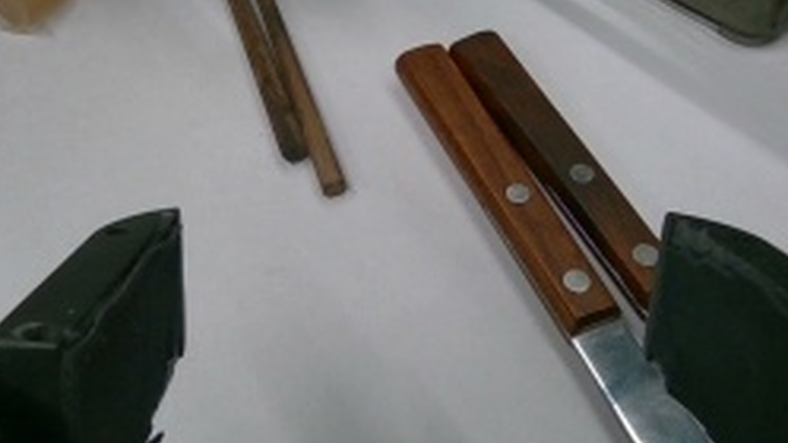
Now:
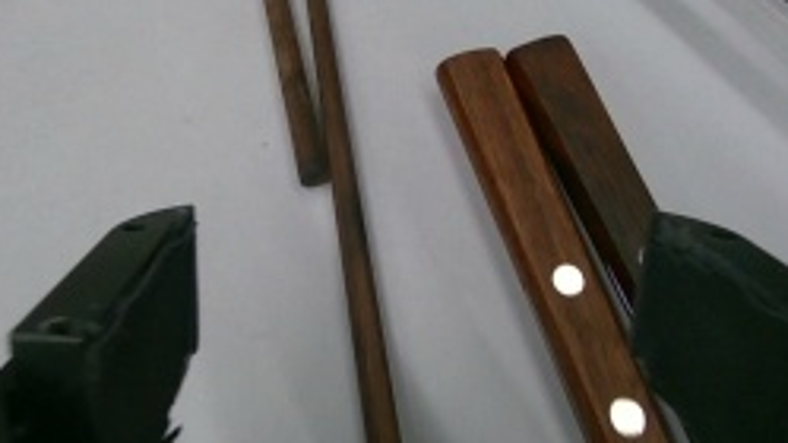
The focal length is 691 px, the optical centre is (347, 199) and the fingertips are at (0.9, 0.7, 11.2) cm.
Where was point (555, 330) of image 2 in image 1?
[512, 230]
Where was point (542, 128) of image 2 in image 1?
[484, 94]
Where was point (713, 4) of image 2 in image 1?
[606, 7]
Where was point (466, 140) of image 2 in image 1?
[425, 110]
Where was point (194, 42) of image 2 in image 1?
[186, 67]
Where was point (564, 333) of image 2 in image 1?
[520, 231]
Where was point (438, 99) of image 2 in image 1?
[398, 87]
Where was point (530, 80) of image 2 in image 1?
[470, 63]
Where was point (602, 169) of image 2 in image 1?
[535, 117]
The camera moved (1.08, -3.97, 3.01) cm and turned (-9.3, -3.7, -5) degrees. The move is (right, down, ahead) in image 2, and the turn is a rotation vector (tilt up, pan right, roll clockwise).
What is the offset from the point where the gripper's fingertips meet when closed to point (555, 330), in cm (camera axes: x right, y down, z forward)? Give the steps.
Same point in image 1: (512, 230)
Lens distortion: small
With the camera's turn undone = (512, 230) rotated by (9.3, 3.7, 5) degrees = (562, 134)
Shift in y = 134 − 330 = -196 px
Pixels from centre = 134 − 199 = -65 px
Depth = (focal length × move down − pixels from centre × move ahead) / shift = (691 × (-3.97) − (-65) × 3.01) / (-196) = (-2743.27 − (-195.65)) / (-196) = -2547.62 / (-196) = 13.0 cm
Right of the camera = (x − centre x) × depth / focal length = (555 − 347) × 13.0 / 691 = 3.9 cm
Down from the camera = (y − centre y) × depth / focal length = (330 − 199) × 13.0 / 691 = 2.5 cm
From the fingertips = (right, down, depth) − fingertips = (3.9, 2.5, 13.0) − (0.9, 0.7, 11.2) = (3.0, 1.8, 1.8) cm
Between the fingers? no
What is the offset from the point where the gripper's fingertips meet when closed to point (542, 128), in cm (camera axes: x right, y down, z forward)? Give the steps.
Same point in image 1: (484, 94)
Lens distortion: small
With the camera's turn undone = (484, 94) rotated by (9.3, 3.7, 5) degrees = (551, -12)
Shift in y = -12 − 128 = -140 px
Pixels from centre = -12 − 199 = -211 px
Depth = (focal length × move down − pixels from centre × move ahead) / shift = (691 × (-3.97) − (-211) × 3.01) / (-140) = (-2743.27 − (-635.11)) / (-140) = -2108.16 / (-140) = 15.1 cm
Right of the camera = (x − centre x) × depth / focal length = (542 − 347) × 15.1 / 691 = 4.3 cm
Down from the camera = (y − centre y) × depth / focal length = (128 − 199) × 15.1 / 691 = -1.6 cm
From the fingertips = (right, down, depth) − fingertips = (4.3, -1.6, 15.1) − (0.9, 0.7, 11.2) = (3.4, -2.3, 3.9) cm
Between the fingers? no
